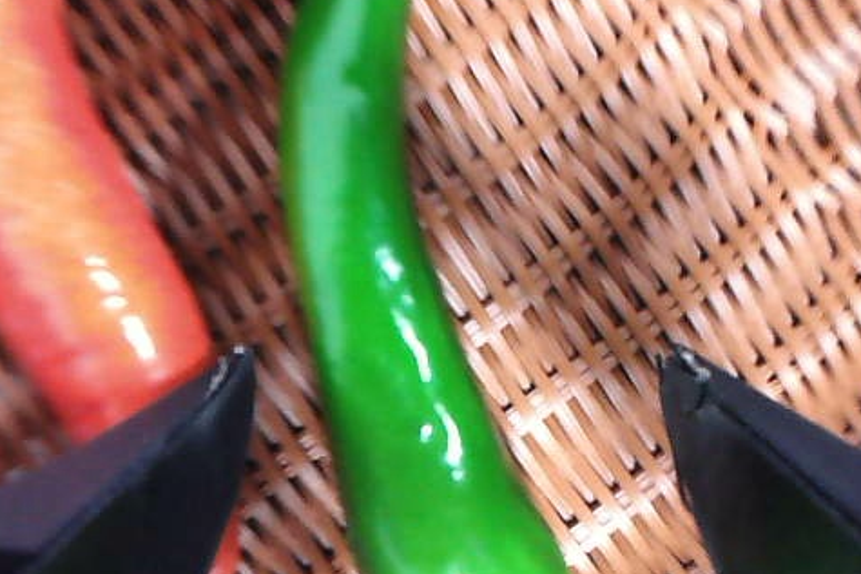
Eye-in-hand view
Q: In the camera's image, would moving the long orange-red vegetable near <15, 136> straight to the left head it toward the pepper near <367, 265>?
A: no
Q: Horizontally in the camera view, the space between the pepper near <367, 265> and the long orange-red vegetable near <15, 136> lies on which side of the long orange-red vegetable near <15, 136>, left or right?
A: right
Q: Working up from the photo's lower edge, would the long orange-red vegetable near <15, 136> be met later than the pepper near <367, 265>?
A: yes
